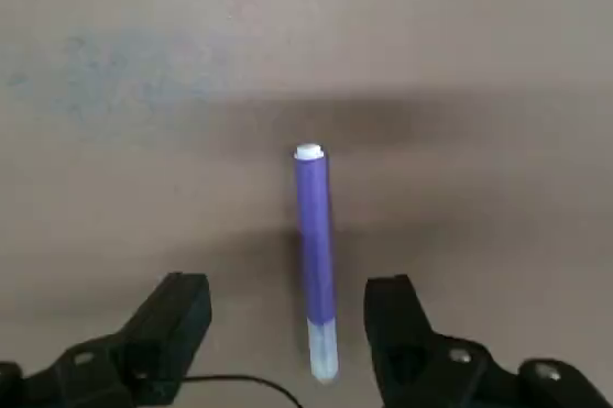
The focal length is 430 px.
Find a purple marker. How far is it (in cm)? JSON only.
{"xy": [313, 261], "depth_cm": 22.6}
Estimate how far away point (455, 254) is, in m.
0.23
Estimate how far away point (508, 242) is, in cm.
23.3
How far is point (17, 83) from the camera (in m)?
0.22
